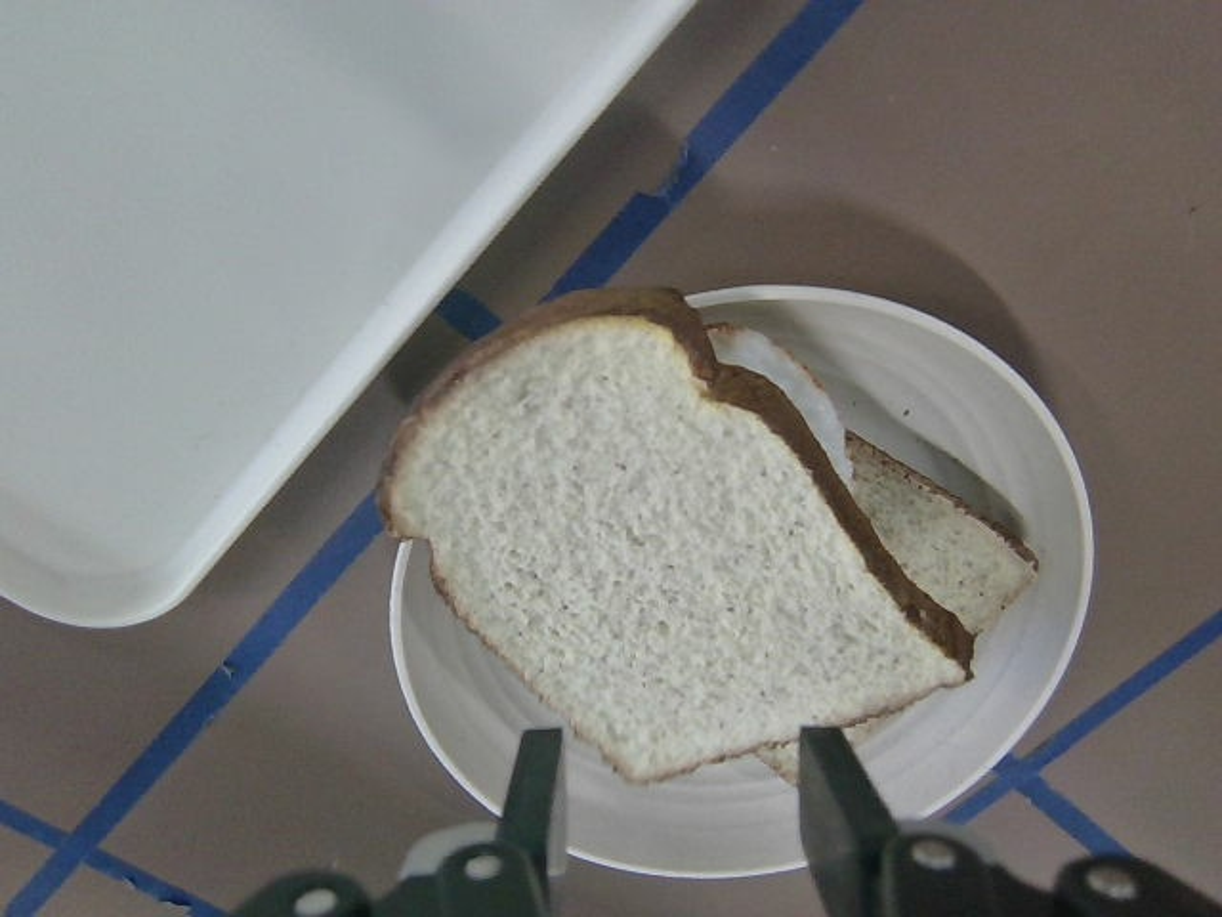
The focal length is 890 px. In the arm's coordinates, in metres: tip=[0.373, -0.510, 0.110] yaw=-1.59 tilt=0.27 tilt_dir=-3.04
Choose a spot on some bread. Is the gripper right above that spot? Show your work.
Bread: pixel (638, 520)
Where the gripper would land: (655, 605)
Gap right in the image: about -0.004 m
Gap up in the image: about 0.024 m
Image right, in the arm's axes = (cos(yaw), sin(yaw)) = (cos(-1.59), sin(-1.59)) = (-0.019, -1.000)
Image up, in the arm's axes = (-sin(yaw), cos(yaw)) = (1.000, -0.019)
Move = gap right * image right + gap up * image up = -0.004 * (-0.019, -1.000) + 0.024 * (1.000, -0.019) = (0.024, 0.004) m
Target = tip + move = (0.373, -0.510) + (0.024, 0.004) = (0.397, -0.506) m
Length of the move = sqrt(0.024^2 + 0.004^2) = 0.024 m
Lined up (within 0.02 m)? 0.024 >= 0.02, so no
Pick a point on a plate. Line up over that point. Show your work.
Plate: pixel (909, 383)
Where the gripper would land: (655, 605)
Gap right in the image: about 0.072 m
Gap up in the image: about 0.042 m
Image right, in the arm's axes = (cos(yaw), sin(yaw)) = (cos(-1.59), sin(-1.59)) = (-0.019, -1.000)
Image up, in the arm's axes = (-sin(yaw), cos(yaw)) = (1.000, -0.019)
Move = gap right * image right + gap up * image up = 0.072 * (-0.019, -1.000) + 0.042 * (1.000, -0.019) = (0.041, -0.073) m
Target = tip + move = (0.373, -0.510) + (0.041, -0.073) = (0.414, -0.583) m
Length of the move = sqrt(0.041^2 + (-0.073)^2) = 0.084 m
Lined up to begin with (within 0.02 m)? 0.084 >= 0.02, so no
